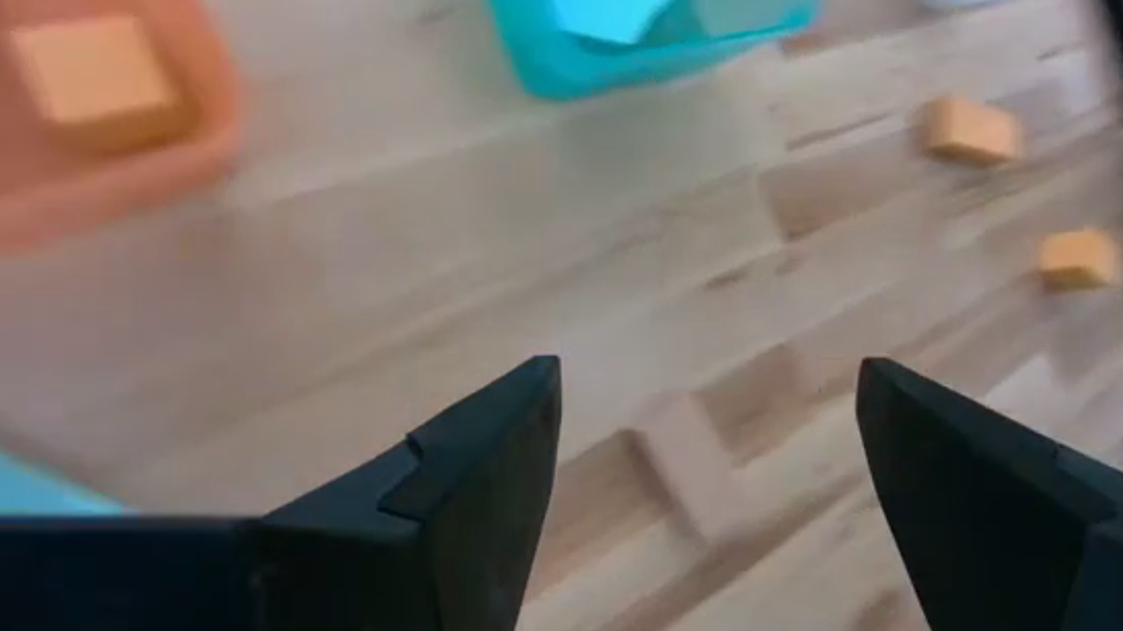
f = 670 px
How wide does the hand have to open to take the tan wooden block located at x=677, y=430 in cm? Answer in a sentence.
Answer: I'd estimate 3.3 centimeters.
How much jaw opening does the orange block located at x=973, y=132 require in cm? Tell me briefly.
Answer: roughly 3.6 centimeters
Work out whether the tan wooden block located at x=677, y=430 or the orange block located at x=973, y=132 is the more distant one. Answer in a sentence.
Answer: The orange block lies farther out.
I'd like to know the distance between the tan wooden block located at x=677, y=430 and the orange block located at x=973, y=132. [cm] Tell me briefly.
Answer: Approximately 25.6 centimeters.
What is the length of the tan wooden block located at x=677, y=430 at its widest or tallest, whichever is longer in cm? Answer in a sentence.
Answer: That's around 7.3 centimeters.
